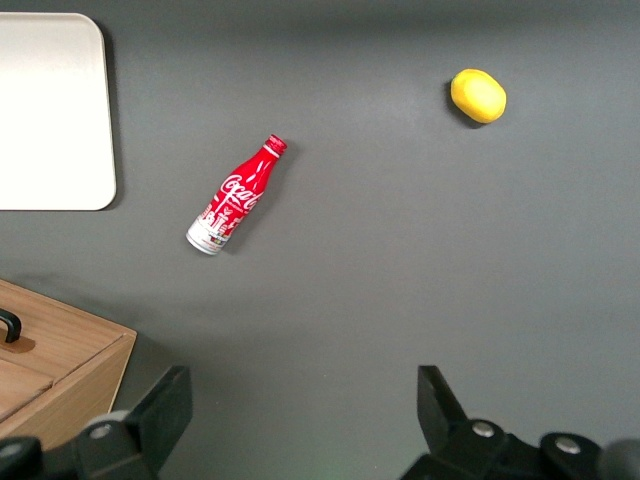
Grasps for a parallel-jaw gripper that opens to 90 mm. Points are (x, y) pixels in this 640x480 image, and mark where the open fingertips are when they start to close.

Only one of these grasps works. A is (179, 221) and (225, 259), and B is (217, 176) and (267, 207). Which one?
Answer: B

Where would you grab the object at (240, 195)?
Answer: [[219, 178], [260, 210]]

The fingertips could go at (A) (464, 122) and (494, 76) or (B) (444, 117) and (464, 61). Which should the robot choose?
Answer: A

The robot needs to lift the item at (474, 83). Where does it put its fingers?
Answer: [[459, 118], [493, 75]]

